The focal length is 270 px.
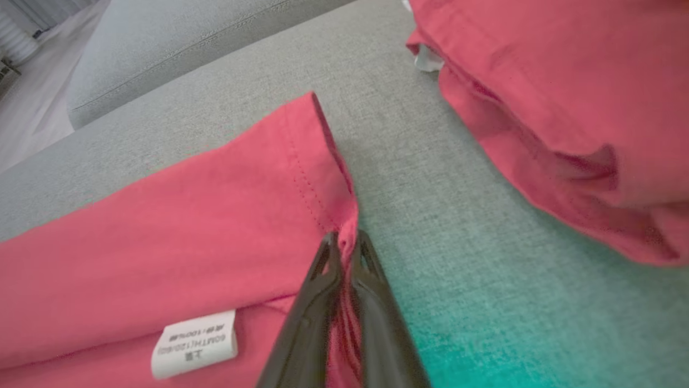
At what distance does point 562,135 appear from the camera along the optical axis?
0.251 ft

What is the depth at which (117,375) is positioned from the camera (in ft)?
0.302

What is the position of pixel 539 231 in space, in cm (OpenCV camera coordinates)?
(6.9, 1.3, 9.6)

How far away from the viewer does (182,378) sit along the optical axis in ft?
0.284

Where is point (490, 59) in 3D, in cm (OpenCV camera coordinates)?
(5.2, -4.8, 10.2)

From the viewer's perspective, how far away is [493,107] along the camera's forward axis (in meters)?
0.107

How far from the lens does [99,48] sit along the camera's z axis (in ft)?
1.433

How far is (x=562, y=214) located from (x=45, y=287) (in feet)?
0.698

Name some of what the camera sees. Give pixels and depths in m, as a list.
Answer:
- label (194,343): 0.087 m

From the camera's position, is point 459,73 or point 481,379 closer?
point 481,379

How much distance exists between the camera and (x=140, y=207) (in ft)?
0.417

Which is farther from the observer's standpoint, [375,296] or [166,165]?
[166,165]

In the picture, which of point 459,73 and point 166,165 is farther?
point 166,165

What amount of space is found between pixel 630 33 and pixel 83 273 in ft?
0.753

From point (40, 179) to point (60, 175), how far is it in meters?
0.029

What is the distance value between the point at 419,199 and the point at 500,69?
0.054 meters

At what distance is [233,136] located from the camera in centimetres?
16.4

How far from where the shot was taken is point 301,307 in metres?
0.068
